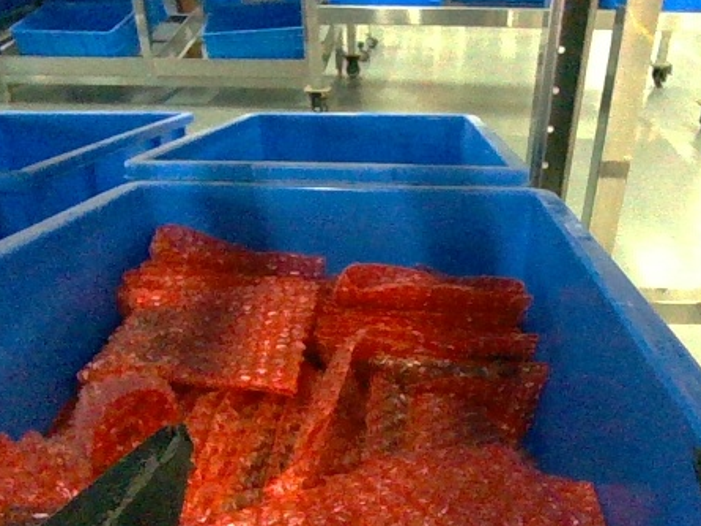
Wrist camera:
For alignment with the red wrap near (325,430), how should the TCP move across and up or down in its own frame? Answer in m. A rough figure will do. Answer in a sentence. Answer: Go 0.04 meters left and 0.15 meters down.
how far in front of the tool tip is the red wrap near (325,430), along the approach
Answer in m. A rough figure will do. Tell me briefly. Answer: 0.17 meters from the fingertips.
